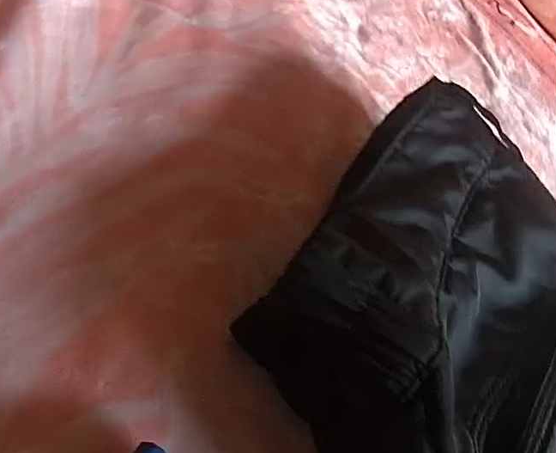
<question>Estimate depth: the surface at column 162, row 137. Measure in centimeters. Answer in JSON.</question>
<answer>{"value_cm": 17.7}</answer>
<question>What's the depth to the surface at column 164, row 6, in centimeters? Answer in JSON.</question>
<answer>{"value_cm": 21.6}</answer>
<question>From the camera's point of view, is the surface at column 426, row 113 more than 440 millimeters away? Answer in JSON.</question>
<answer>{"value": false}</answer>
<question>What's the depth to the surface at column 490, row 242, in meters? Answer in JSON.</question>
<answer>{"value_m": 0.168}</answer>
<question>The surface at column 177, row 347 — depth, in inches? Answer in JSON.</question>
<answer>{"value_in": 5.5}</answer>
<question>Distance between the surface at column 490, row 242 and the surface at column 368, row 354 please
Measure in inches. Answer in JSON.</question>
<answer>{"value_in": 3.3}</answer>
